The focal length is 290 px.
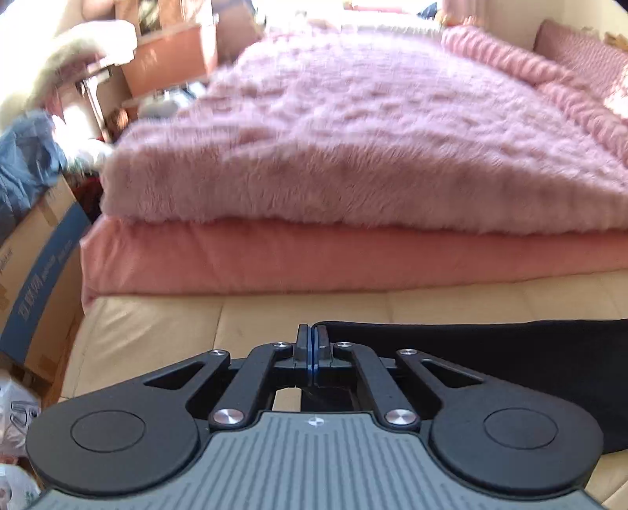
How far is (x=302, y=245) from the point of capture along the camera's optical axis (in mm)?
364

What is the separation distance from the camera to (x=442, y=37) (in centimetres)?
122.5

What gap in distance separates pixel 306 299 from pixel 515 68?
1.434 metres

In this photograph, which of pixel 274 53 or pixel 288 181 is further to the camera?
pixel 274 53

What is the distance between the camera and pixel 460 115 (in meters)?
0.435

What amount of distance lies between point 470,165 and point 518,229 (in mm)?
127

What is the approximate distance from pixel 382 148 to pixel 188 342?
324mm

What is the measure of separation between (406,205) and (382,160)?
0.064m

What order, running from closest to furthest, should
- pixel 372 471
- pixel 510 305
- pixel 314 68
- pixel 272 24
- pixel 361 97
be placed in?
pixel 372 471 → pixel 510 305 → pixel 361 97 → pixel 314 68 → pixel 272 24

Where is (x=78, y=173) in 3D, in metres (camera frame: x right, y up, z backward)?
(-0.987, 0.366, -0.896)

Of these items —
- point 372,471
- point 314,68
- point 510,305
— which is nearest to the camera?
point 372,471

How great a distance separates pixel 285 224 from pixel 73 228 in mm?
1043

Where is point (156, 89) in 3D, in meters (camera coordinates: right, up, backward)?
(-0.949, 1.040, -1.356)

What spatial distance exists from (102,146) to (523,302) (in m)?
1.486

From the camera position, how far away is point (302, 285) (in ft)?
1.147

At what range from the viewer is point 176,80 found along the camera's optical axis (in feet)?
4.402

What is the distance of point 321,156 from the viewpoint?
0.327 metres

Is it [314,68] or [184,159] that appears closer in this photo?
[184,159]

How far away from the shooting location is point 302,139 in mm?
329

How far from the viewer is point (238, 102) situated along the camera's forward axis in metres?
0.471

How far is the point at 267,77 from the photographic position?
683 millimetres

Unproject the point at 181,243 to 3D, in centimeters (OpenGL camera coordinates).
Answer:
(-18.0, 2.4, -37.2)

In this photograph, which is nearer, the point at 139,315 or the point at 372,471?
the point at 372,471
